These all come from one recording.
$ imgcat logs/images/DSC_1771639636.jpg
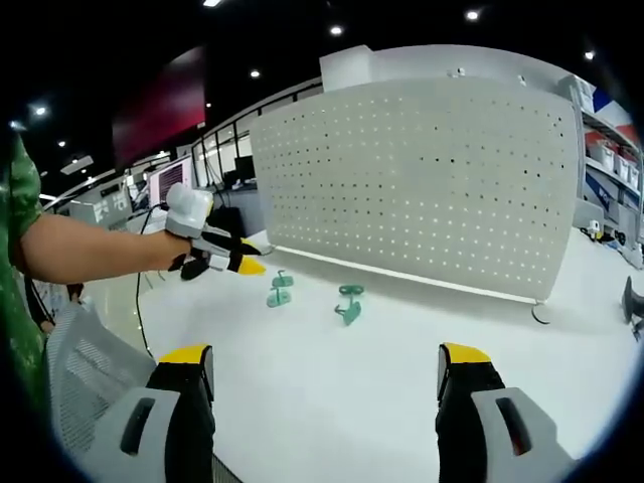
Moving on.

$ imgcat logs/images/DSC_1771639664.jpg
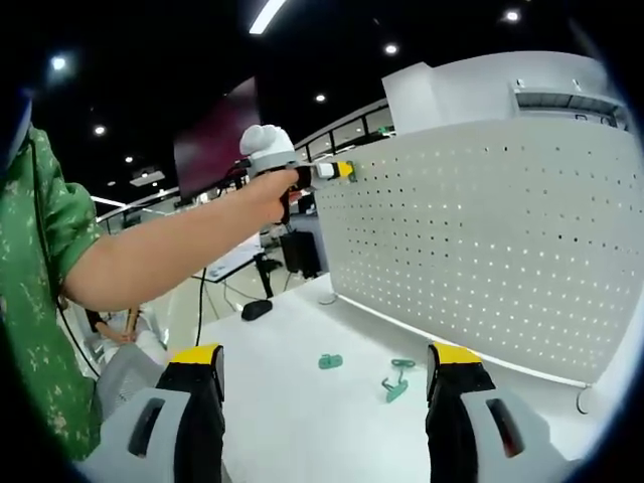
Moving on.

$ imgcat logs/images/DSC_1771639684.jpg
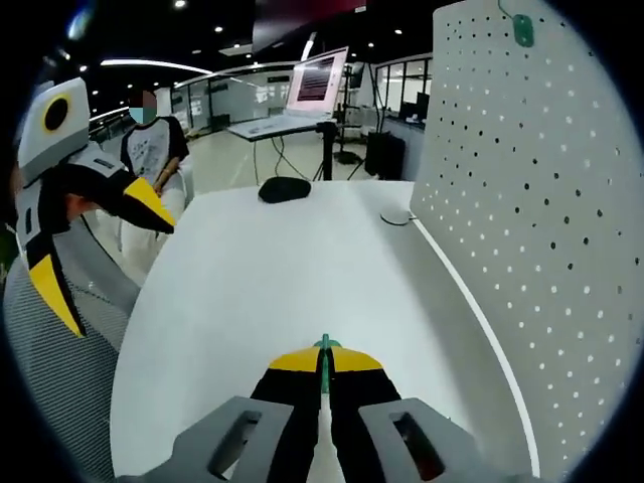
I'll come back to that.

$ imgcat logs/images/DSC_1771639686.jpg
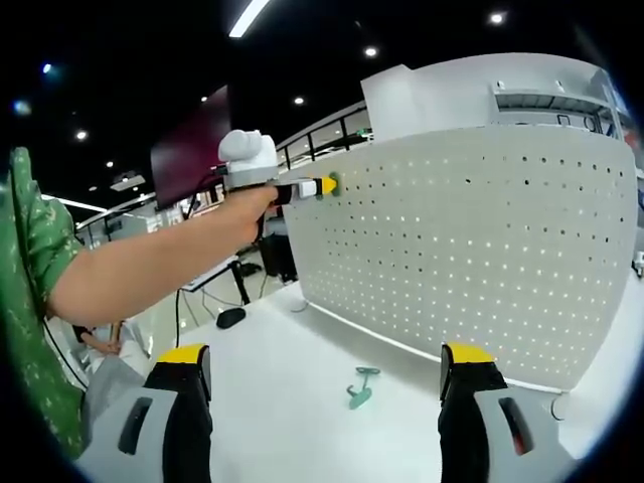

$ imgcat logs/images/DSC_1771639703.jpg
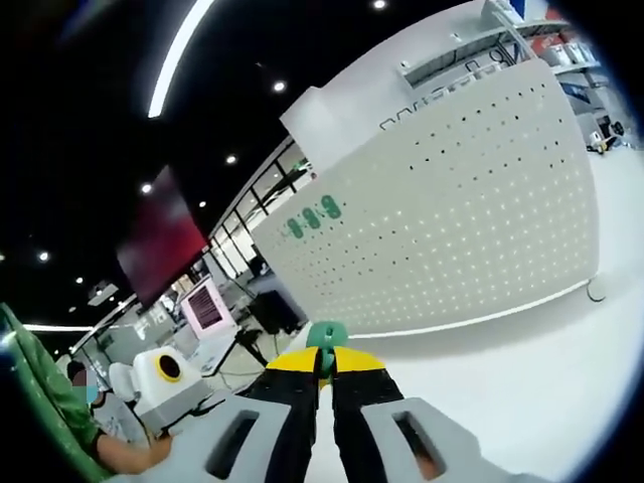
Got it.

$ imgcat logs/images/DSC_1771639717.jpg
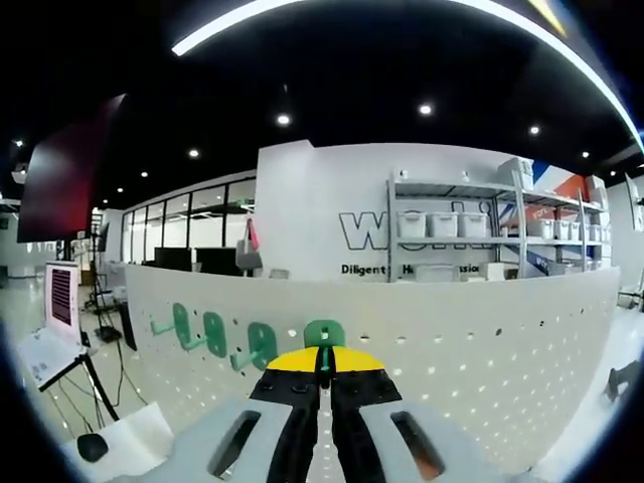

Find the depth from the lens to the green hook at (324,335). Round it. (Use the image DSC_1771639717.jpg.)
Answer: The depth is 0.12 m.
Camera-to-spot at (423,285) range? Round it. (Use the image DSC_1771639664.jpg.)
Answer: Looks like 0.34 m.
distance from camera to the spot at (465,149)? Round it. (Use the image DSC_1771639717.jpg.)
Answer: That's 2.22 m.
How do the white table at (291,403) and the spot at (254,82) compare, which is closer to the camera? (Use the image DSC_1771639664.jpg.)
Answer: The white table at (291,403) is closer.
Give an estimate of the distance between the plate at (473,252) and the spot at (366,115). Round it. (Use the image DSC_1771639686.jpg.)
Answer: roughly 3.86 m
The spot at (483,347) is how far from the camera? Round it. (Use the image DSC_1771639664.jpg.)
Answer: 0.26 m.
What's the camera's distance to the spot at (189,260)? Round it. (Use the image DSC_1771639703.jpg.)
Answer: About 0.63 m from the camera.
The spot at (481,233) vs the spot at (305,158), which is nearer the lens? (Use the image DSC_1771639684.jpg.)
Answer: The spot at (481,233), by the look of it.
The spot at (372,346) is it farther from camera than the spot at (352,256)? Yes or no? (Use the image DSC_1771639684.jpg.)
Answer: no
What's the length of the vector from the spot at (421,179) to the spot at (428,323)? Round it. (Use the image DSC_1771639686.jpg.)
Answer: About 0.23 m, straight-line.
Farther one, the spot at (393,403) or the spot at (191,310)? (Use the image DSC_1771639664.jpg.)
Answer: The spot at (191,310), I'd say.
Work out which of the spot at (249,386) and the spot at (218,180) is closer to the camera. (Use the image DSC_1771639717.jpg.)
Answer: Should be the spot at (249,386).
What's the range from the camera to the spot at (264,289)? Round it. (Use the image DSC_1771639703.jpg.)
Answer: 2.72 m or so.
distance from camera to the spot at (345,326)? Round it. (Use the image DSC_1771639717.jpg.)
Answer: Close to 0.14 m.
